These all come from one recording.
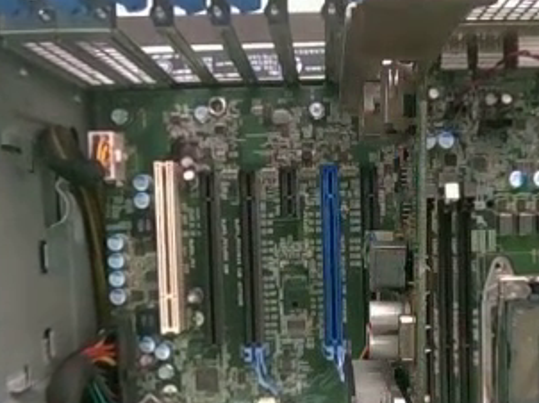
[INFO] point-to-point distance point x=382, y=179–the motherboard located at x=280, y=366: 11.1cm
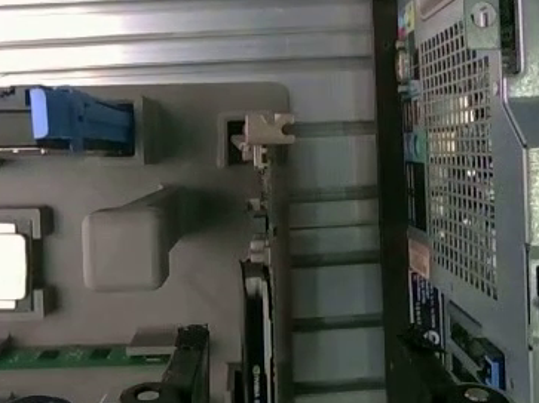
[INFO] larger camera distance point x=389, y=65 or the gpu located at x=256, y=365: Point x=389, y=65
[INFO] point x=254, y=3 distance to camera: 34.4cm
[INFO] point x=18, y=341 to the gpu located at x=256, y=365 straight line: 16.1cm
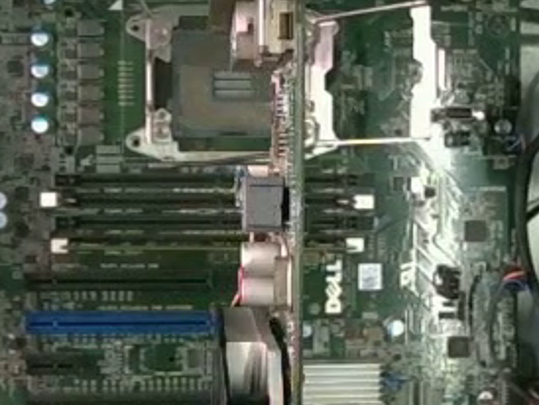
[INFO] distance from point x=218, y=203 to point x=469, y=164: 12.6cm
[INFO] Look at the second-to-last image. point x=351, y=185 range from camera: 35.7cm
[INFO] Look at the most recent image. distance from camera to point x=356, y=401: 38.4cm
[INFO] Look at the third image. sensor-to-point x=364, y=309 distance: 38.8cm
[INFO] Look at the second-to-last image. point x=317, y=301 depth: 36.5cm
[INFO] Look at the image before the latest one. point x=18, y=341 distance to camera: 35.4cm
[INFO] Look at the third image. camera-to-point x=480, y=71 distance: 38.9cm
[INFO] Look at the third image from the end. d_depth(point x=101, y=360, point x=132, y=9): 7.9cm
